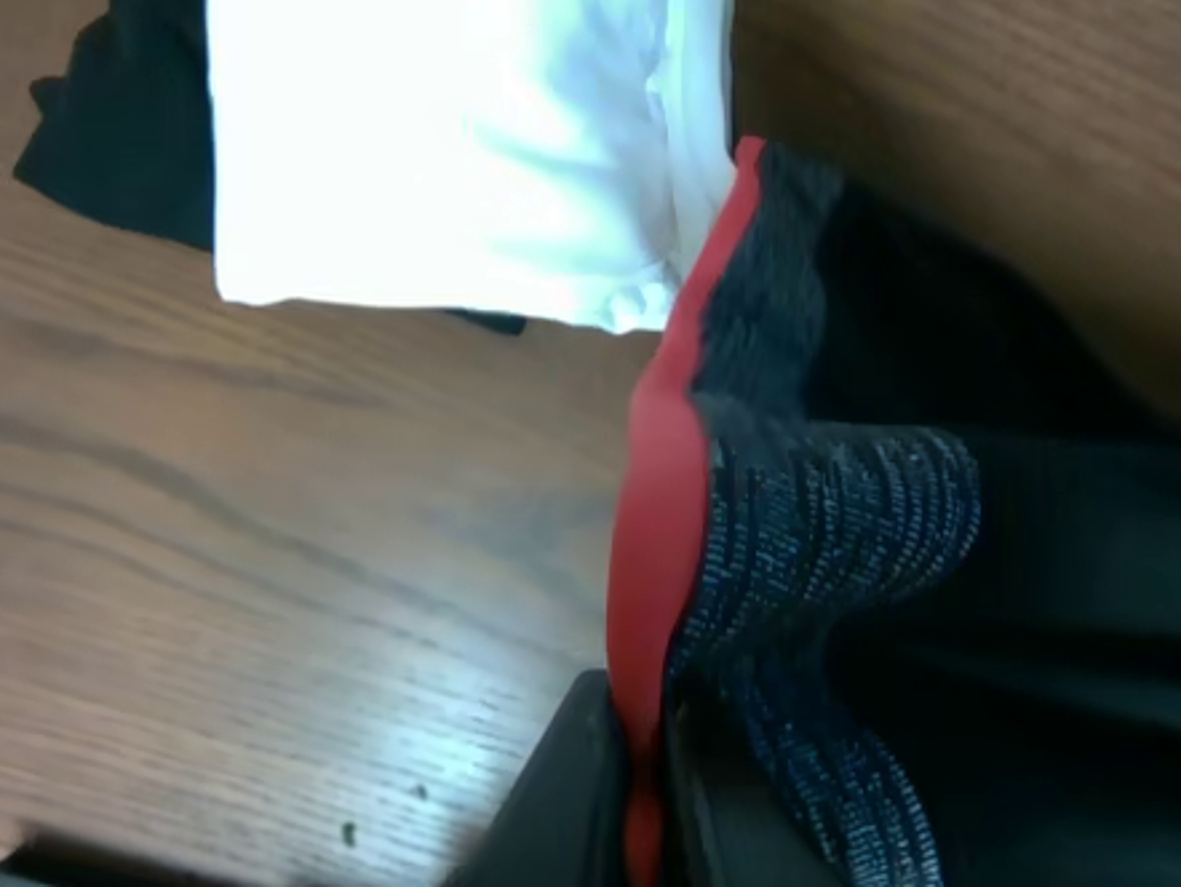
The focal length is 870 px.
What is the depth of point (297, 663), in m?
0.35
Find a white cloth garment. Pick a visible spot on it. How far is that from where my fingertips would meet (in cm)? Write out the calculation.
Where the fingertips would meet: pixel (634, 712), depth ~ 9.5 cm
White cloth garment: pixel (468, 70), depth ~ 28.8 cm
Ahead = object depth - fingertip depth = 28.8 - 9.5 = 19.3 cm
Right of the fingertips ~ -5.7 cm
Down from the fingertips ~ -14.5 cm
Straight-line distance = sqrt(ahead**2 + right**2 + down**2) = sqrt(19.3**2 + (-5.7)**2 + (-14.5)**2) = 24.8 cm
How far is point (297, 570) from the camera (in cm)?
35.1
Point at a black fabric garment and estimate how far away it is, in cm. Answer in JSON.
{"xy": [118, 148], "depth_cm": 29.8}
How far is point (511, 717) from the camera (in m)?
0.35
